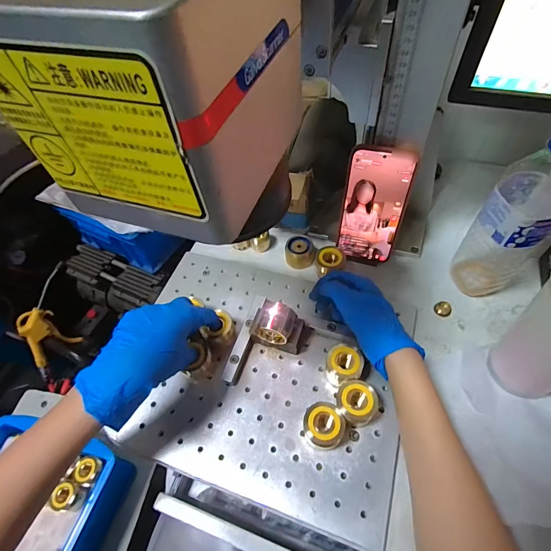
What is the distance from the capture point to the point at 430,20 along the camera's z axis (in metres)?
0.29

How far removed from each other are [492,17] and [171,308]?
401 mm

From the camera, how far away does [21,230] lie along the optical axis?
2.745 feet

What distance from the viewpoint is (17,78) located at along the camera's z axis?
0.398 feet

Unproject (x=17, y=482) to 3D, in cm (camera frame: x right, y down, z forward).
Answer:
(-20.2, 16.2, 26.8)

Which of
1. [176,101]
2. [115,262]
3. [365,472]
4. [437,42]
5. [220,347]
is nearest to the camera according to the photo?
[176,101]

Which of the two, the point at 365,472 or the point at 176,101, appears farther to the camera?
the point at 365,472

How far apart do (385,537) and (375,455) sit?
6.7 centimetres

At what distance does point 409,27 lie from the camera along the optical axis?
11.74 inches

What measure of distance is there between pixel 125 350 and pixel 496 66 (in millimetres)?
434

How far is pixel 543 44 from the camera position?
0.30 m

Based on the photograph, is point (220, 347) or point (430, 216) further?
point (430, 216)

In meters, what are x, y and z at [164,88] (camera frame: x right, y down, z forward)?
(-0.033, -0.056, 0.103)

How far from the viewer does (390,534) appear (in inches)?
12.50

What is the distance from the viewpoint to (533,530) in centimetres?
30.6

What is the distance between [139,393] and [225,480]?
0.14m

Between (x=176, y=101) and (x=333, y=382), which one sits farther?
(x=333, y=382)

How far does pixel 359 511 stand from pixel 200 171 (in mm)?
348

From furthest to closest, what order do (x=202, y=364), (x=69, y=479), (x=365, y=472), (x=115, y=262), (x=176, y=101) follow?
(x=115, y=262) → (x=69, y=479) → (x=202, y=364) → (x=365, y=472) → (x=176, y=101)

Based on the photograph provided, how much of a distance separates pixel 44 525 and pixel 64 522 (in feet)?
0.11

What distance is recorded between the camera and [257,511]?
0.39 metres

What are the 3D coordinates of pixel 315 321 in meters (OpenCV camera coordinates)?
(0.051, 0.059, 0.442)

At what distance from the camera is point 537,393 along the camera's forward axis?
14.51 inches
